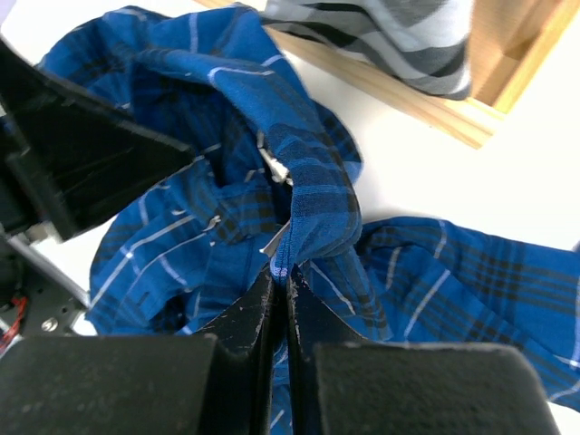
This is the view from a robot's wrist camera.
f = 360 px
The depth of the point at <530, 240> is 12.4in.
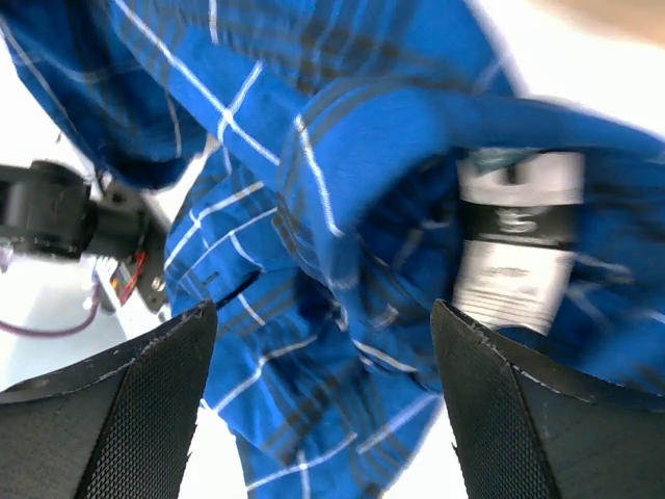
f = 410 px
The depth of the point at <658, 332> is 7.9in.
